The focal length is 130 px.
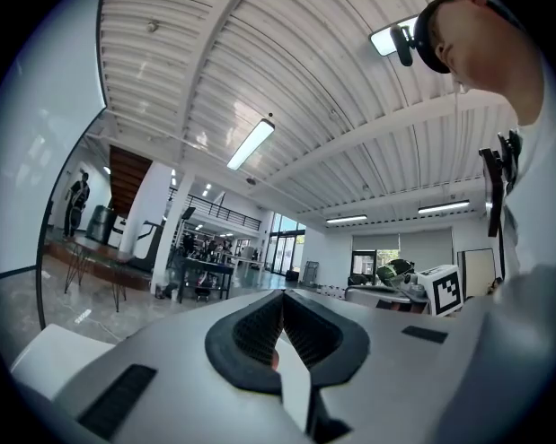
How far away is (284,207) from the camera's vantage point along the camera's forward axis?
14.037ft

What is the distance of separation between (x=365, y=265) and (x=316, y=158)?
4476mm

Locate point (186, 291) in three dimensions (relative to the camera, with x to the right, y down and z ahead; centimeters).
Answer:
(-197.7, 150.0, 241.2)

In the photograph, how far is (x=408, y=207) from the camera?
9.022ft

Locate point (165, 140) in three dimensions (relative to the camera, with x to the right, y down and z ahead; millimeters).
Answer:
(-2253, -1639, 2031)

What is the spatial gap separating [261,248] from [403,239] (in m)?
5.255

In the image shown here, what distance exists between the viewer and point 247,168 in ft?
8.956

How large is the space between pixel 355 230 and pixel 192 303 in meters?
5.462

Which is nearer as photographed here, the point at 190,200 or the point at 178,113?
the point at 178,113

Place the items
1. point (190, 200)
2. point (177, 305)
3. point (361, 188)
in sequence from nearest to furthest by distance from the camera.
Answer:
point (177, 305) < point (361, 188) < point (190, 200)

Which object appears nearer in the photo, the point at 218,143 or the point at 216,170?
the point at 218,143

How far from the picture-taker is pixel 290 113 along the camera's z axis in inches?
56.48

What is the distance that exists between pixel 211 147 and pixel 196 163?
0.806m

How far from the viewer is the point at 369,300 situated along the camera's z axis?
166 millimetres

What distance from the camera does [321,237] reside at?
556.1cm

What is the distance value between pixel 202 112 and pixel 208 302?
3427 millimetres

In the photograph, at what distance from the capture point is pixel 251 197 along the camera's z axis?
11.824 feet

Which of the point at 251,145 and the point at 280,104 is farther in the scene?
the point at 251,145

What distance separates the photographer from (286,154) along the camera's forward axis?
2.174 m

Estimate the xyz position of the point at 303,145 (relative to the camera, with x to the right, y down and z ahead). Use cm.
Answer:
(38.1, -117.8, 190.8)

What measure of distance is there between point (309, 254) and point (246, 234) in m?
2.792

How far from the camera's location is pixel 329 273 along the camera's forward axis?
16.385 feet

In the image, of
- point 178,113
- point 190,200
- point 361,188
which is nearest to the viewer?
point 178,113
